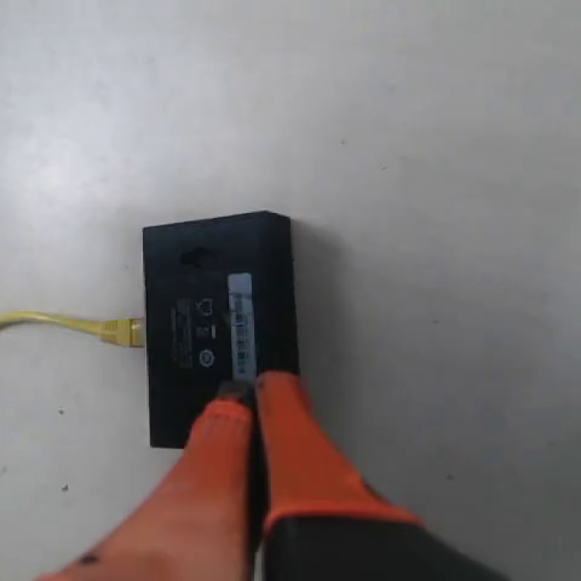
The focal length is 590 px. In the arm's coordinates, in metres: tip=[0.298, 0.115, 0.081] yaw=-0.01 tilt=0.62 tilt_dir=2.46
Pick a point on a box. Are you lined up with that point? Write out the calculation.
Box: pixel (214, 324)
Spot straight below the gripper: (394, 365)
Error right in the picture ~ -0.056 m
Error up in the picture ~ 0.013 m
Picture right, in the arm's axes = (cos(yaw), sin(yaw)) = (cos(-0.01), sin(-0.01)) = (1.000, -0.010)
Picture up, in the arm's axes = (-sin(yaw), cos(yaw)) = (0.010, 1.000)
Move = error right * picture right + error up * picture up = -0.056 * (1.000, -0.010) + 0.013 * (0.010, 1.000) = (-0.056, 0.014) m
Target = tip + move = (0.298, 0.115) + (-0.056, 0.014) = (0.242, 0.129) m
Length of the move = sqrt((-0.056)**2 + 0.014**2) = 0.058 m
Lined up (within 0.02 m)? 0.058 >= 0.02, so no
